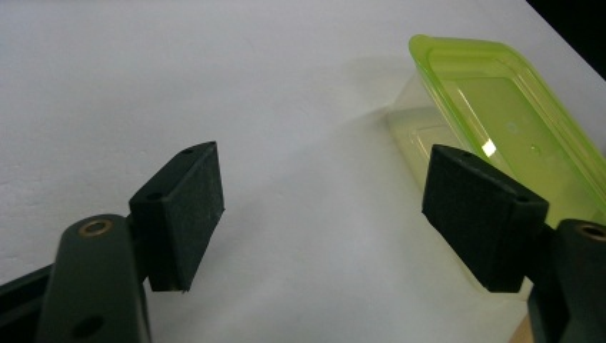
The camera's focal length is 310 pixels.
How far is it from the spot at (172, 137) over to the spot at (590, 29) (cm)?
Answer: roughly 60.9 centimeters
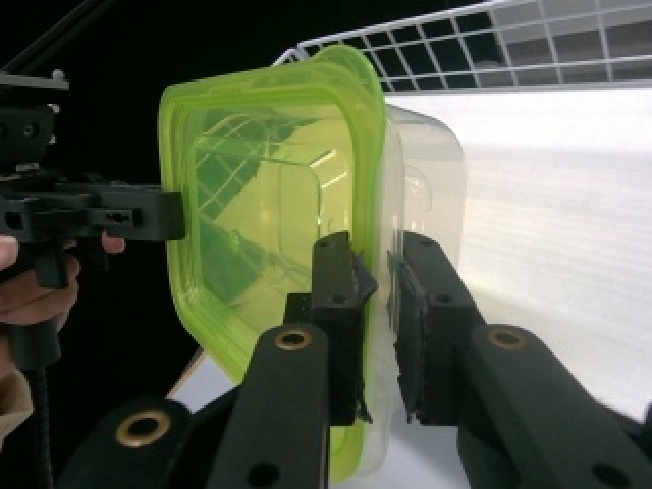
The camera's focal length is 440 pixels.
How far is it from the spot at (388, 272) over to the spot at (106, 227) (cm)?
Answer: roughly 18.1 centimeters
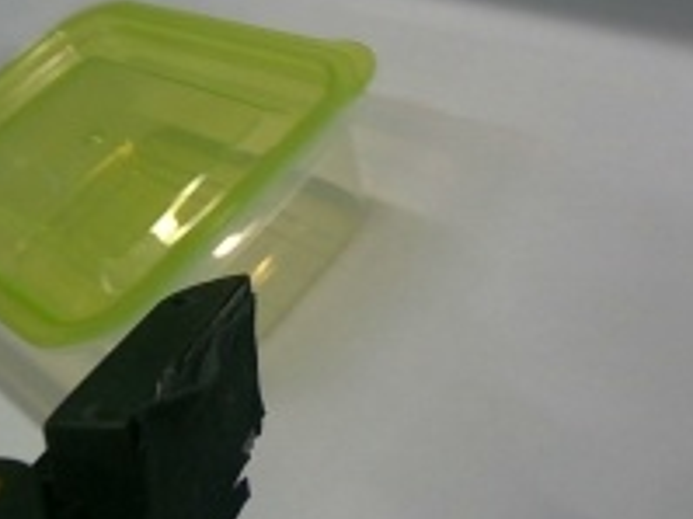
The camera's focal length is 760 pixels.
How far is it from the spot at (113, 482) over to the spot at (586, 339) (cm)?
Answer: roughly 14.3 centimeters
